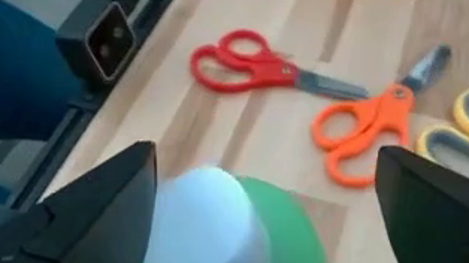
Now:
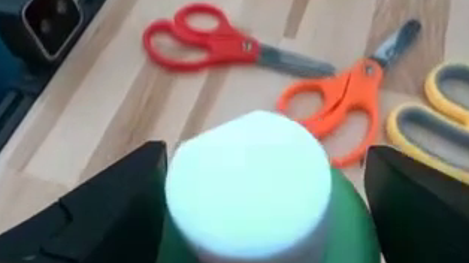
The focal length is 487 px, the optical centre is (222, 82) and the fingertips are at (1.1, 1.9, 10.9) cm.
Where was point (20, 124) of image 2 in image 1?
[80, 138]
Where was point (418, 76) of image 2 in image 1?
[448, 101]
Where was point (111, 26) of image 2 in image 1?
[161, 49]
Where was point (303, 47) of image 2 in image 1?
[339, 71]
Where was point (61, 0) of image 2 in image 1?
[118, 27]
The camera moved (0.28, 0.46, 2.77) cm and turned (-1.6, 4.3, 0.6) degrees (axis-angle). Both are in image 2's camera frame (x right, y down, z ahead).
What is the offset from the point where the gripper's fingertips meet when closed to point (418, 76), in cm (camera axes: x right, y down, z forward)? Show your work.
Same point in image 1: (448, 101)
Lens distortion: small
Corrected for the turn = (448, 101) rotated by (1.6, -4.3, -0.6) degrees = (405, 85)
Disparity in x = 405 − 418 = -13 px
Pixels from centre = 405 − 222 = 183 px
Depth = (focal length × move right − pixels from centre × move ahead) / disparity = (487 × 0.28 − 183 × 2.77) / (-13) = (136.36 − 506.91) / (-13) = -370.55 / (-13) = 28.5 cm
Right of the camera = (x − centre x) × depth / focal length = (418 − 222) × 28.5 / 487 = 11.5 cm
Down from the camera = (y − centre y) × depth / focal length = (76 − 82) × 28.5 / 487 = -0.4 cm
Offset = (right, down, depth) − fingertips = (11.5, -0.4, 28.5) − (1.1, 1.9, 10.9) = (10.4, -2.3, 17.6) cm
Between the fingers? no
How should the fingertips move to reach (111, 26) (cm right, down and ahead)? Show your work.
Same point in image 1: (161, 49)
Lens distortion: small
Corrected for the turn = (161, 49) rotated by (1.6, -4.3, -0.6) degrees = (123, 36)
Disparity in x = 123 − 111 = 12 px
Pixels from centre = 123 − 222 = -99 px
Depth = (focal length × move right − pixels from centre × move ahead) / disparity = (487 × 0.28 − (-99) × 2.77) / 12 = (136.36 − (-274.23)) / 12 = 410.59 / 12 = 34.2 cm
Right of the camera = (x − centre x) × depth / focal length = (111 − 222) × 34.2 / 487 = -7.8 cm
Down from the camera = (y − centre y) × depth / focal length = (26 − 82) × 34.2 / 487 = -3.9 cm
Offset = (right, down, depth) − fingertips = (-7.8, -3.9, 34.2) − (1.1, 1.9, 10.9) = (-8.9, -5.8, 23.3) cm
Between the fingers? no
